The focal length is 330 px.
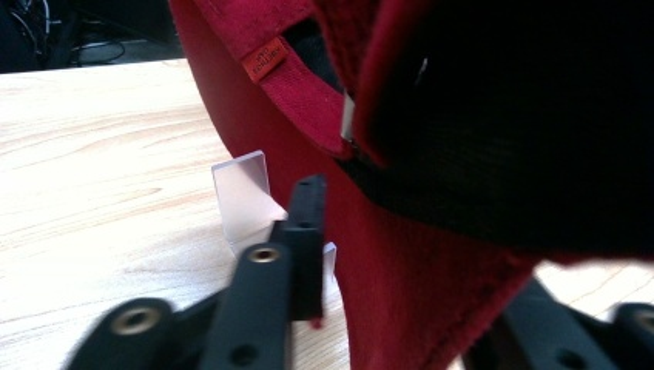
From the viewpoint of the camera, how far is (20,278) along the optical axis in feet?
0.591

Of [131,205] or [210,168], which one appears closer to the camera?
[131,205]

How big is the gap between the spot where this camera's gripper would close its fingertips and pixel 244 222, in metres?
0.103

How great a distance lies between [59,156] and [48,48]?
1.384 meters

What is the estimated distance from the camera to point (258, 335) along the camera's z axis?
5.1 cm

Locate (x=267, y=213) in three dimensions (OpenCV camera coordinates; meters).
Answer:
(-0.037, 0.016, 0.202)

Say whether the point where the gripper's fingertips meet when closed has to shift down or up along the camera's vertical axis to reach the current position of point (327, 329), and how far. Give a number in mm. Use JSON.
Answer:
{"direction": "down", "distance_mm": 72}

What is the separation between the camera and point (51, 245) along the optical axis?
0.194 meters

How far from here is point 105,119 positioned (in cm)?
27.0

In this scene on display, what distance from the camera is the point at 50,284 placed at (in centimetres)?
18.0

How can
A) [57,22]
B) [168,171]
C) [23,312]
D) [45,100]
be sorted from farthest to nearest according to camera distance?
[57,22], [45,100], [168,171], [23,312]

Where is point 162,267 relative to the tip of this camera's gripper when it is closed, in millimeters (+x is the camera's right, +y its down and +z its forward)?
(-106, 42, 82)

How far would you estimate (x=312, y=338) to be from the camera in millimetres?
177

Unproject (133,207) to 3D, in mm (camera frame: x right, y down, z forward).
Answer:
(-129, 13, 218)

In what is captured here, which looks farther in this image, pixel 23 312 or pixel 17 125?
pixel 17 125

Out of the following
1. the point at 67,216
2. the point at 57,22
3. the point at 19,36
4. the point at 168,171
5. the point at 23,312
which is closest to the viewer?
the point at 23,312

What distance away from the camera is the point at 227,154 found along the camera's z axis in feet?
0.855

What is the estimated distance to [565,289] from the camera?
8.47 inches

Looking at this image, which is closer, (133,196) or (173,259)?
(173,259)

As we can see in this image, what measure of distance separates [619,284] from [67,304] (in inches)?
13.29

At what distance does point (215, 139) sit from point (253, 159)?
11.8cm

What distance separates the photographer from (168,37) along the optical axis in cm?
141.0

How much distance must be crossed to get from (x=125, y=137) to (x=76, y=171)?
1.69 inches

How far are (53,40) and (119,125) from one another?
1.424m

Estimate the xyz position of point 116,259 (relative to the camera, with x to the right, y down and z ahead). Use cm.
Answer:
(-12.4, 4.3, 19.3)

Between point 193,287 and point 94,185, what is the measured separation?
0.355 feet

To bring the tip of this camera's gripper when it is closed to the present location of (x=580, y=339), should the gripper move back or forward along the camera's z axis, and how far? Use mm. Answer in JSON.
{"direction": "back", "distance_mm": 59}
